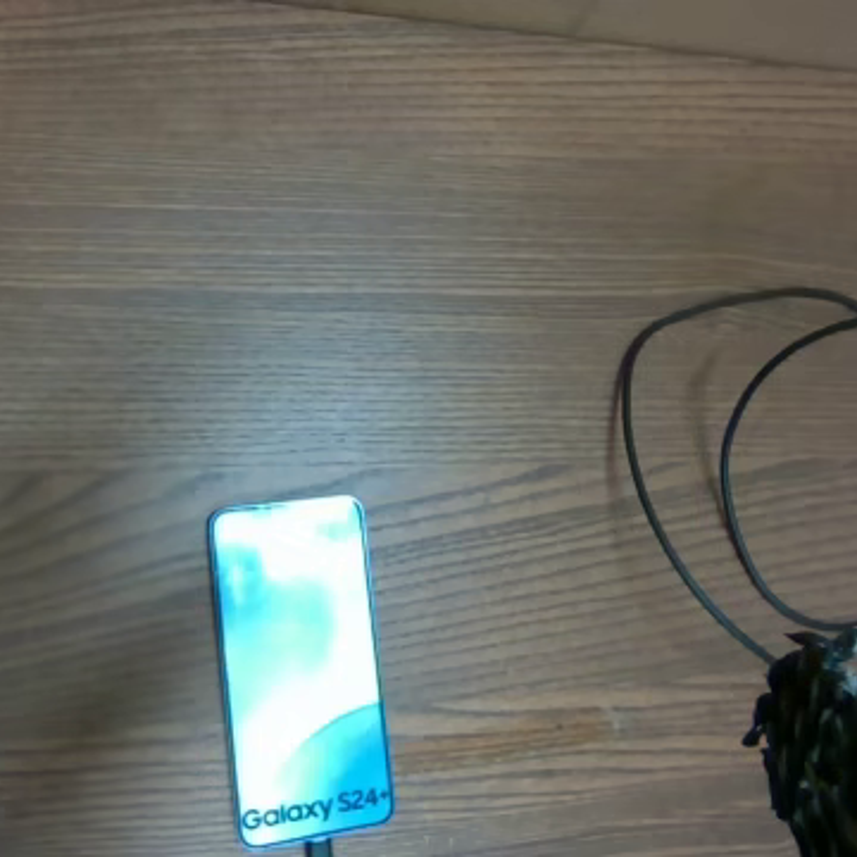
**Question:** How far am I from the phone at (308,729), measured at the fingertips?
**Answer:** about 29.2 centimetres

